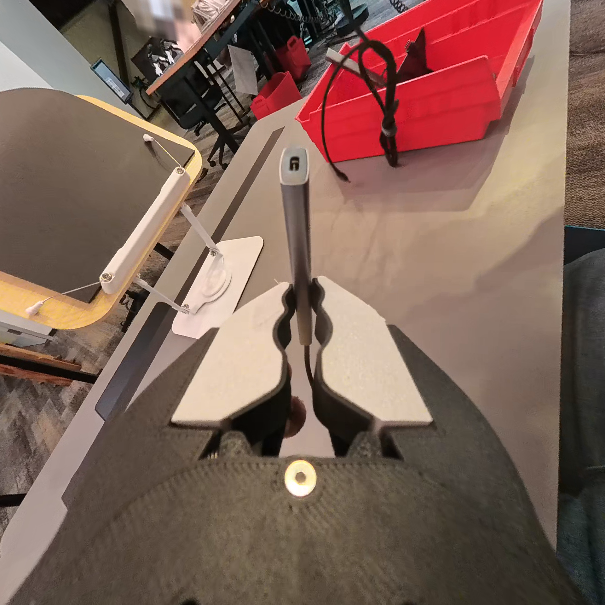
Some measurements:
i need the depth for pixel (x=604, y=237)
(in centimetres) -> 58.3 cm
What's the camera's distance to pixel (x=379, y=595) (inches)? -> 1.4 in
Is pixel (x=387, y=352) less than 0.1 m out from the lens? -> Yes
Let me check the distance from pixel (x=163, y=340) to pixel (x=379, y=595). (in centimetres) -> 56.6 cm
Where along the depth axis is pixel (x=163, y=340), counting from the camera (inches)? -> 20.4 in
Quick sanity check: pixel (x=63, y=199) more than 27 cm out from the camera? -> Yes
